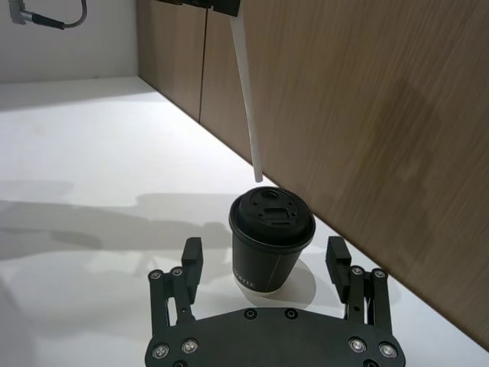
Would you mind estimating how wide the cup at <272, 225> is in cm? 8.1 centimeters
Say the depth of the cup at <272, 225>. I need it in cm. 28.4 centimeters
